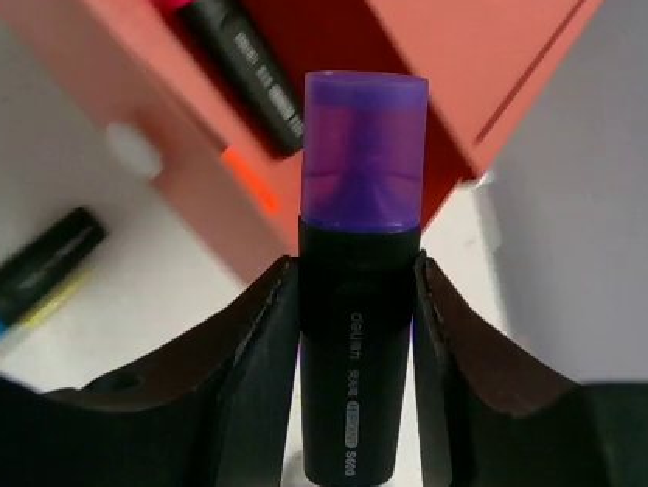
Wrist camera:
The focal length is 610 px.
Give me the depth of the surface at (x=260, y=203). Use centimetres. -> About 19.7 centimetres.
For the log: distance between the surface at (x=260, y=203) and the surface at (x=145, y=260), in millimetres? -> About 212 millimetres.
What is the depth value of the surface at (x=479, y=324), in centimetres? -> About 10.0 centimetres.
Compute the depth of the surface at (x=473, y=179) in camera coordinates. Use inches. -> About 9.5 inches.
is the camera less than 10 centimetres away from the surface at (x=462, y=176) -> No.
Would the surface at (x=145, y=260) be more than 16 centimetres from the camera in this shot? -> Yes.
